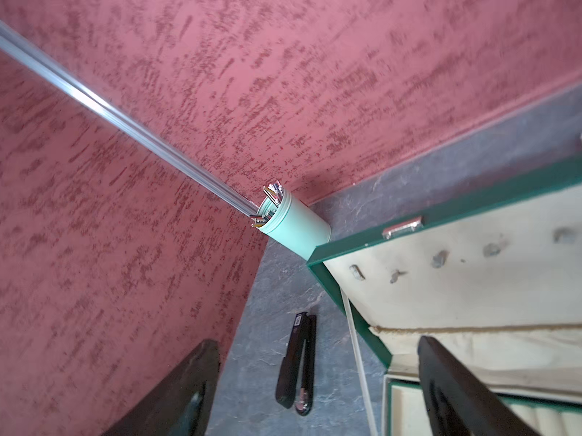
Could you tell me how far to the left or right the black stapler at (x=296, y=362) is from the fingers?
33 mm left

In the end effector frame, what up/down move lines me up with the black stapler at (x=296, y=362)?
318 mm down

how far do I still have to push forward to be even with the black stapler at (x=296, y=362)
208 mm

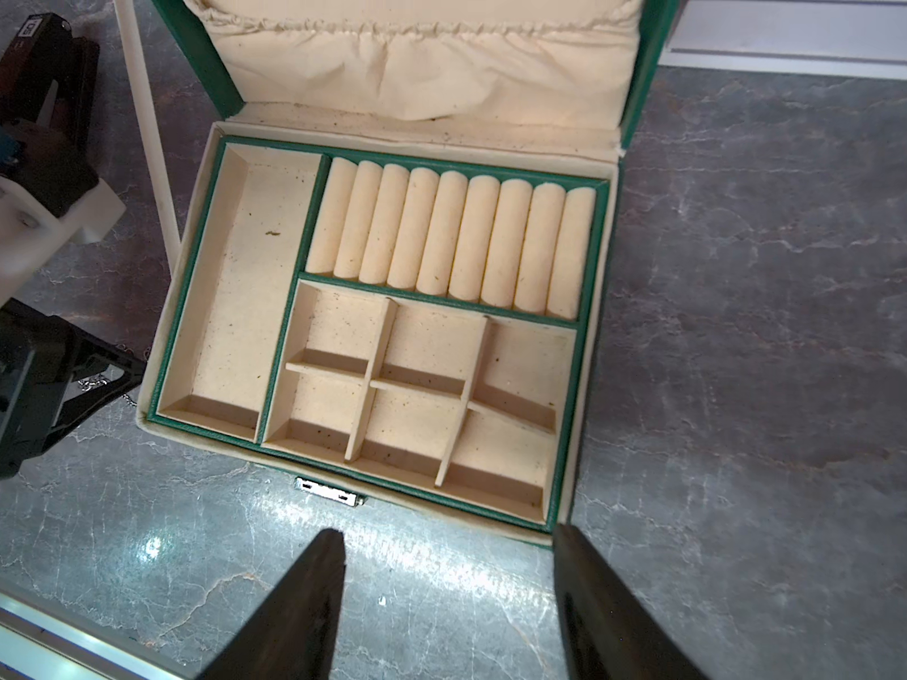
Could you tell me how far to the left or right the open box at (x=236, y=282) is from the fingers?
125 mm left

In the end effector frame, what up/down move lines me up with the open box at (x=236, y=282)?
11 mm up

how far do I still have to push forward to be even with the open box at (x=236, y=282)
152 mm

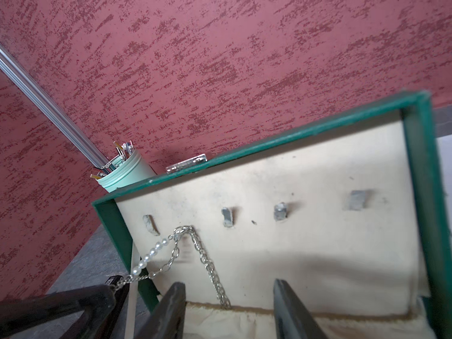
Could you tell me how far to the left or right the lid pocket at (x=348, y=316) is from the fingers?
82 mm right

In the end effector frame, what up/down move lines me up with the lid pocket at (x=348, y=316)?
52 mm down

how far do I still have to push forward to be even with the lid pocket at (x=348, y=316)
21 mm

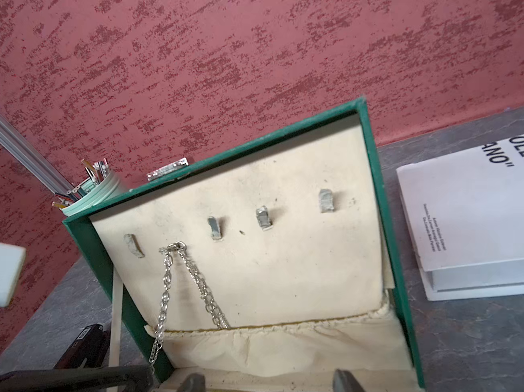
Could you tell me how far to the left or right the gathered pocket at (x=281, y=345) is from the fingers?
11 mm right

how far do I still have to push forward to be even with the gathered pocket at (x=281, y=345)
85 mm

